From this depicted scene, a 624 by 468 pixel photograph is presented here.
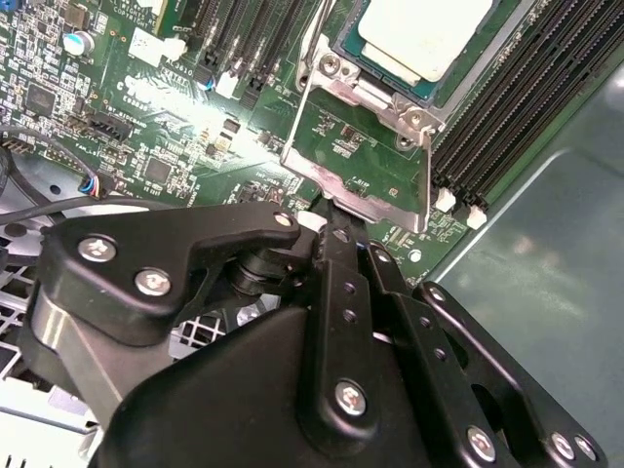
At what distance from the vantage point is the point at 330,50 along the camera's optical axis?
0.531 ft

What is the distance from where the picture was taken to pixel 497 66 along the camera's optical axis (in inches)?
6.70

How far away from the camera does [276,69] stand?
0.558 feet

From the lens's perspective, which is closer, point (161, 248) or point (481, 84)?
point (161, 248)

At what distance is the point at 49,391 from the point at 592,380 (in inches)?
8.54

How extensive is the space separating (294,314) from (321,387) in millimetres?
25

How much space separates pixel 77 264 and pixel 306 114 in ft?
0.449

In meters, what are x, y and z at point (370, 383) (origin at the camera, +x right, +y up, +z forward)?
(0.011, -0.027, 0.068)

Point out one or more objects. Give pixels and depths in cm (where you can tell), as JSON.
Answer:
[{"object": "thin silvery-grey metal cpu cover", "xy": [352, 189]}, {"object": "small square cpu", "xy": [424, 35], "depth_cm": 15.6}]

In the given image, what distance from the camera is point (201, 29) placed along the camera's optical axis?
6.16 inches

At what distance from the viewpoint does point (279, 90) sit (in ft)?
0.574

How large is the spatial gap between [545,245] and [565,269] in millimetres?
17

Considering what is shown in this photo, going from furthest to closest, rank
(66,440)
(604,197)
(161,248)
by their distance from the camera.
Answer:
1. (66,440)
2. (604,197)
3. (161,248)

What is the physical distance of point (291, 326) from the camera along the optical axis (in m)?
0.081

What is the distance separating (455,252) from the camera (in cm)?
22.1

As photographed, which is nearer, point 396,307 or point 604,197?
point 396,307

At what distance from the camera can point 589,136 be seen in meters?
0.173

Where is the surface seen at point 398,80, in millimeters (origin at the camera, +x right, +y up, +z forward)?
(38, 66, 168)
